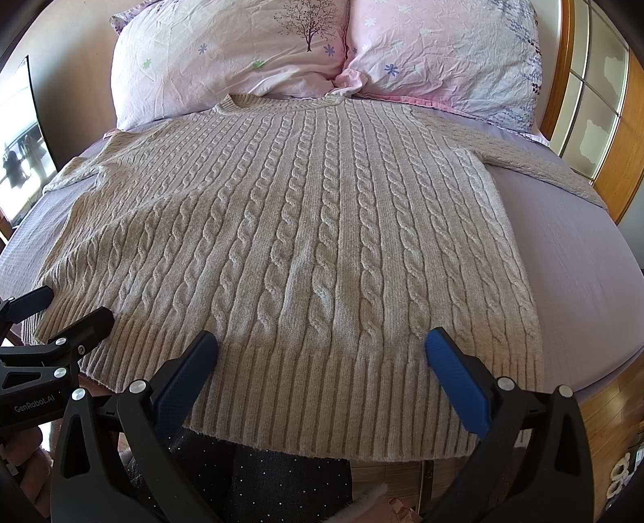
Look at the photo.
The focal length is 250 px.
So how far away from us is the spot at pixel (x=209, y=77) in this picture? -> 33.4 cm
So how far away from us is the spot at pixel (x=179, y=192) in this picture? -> 19.3 cm
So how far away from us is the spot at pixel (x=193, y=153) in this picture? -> 25.2 cm
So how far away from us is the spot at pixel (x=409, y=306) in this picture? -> 12.7 cm
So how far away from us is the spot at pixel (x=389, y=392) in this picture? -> 9.9 cm
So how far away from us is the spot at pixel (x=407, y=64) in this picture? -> 32.8 cm
